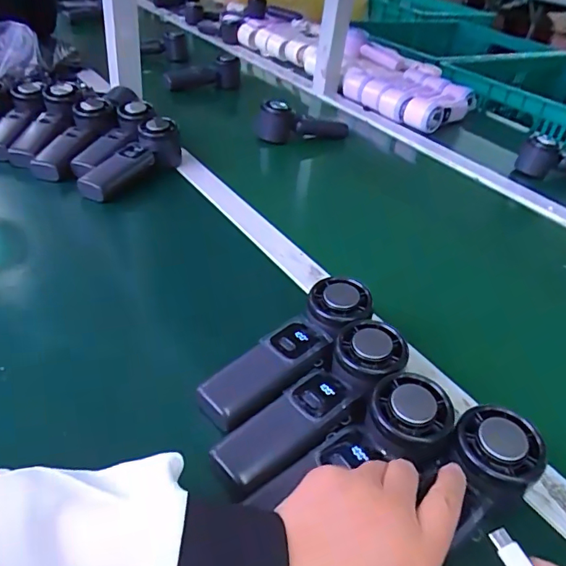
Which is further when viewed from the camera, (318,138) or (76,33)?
(76,33)

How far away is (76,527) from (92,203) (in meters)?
0.446

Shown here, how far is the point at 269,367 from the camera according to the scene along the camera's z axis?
0.370 meters

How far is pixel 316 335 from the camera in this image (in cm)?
39.1

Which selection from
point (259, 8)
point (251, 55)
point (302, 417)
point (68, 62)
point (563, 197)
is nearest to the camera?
point (302, 417)

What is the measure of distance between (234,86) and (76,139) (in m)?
0.500

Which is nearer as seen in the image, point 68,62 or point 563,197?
point 563,197

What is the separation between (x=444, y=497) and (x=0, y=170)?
25.85 inches

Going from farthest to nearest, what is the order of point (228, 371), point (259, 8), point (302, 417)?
point (259, 8) > point (228, 371) > point (302, 417)

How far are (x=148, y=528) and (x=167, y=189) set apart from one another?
474mm

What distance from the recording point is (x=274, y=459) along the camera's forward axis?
1.037 ft

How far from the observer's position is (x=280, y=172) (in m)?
0.930

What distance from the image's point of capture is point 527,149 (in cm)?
81.2

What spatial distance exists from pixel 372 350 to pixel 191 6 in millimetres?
1519

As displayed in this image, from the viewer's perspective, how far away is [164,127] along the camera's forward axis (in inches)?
25.53

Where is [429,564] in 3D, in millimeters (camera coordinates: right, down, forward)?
(67, 129, 220)

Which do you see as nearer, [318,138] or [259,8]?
[318,138]

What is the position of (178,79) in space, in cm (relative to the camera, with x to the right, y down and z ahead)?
(-22.0, -43.0, 101.8)

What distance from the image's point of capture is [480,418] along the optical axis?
321mm

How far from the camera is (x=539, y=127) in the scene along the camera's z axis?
1.037 metres

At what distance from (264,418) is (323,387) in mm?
48

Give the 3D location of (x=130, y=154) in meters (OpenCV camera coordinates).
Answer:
(-0.198, -0.167, 0.628)

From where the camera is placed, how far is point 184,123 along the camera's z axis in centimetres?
108.9
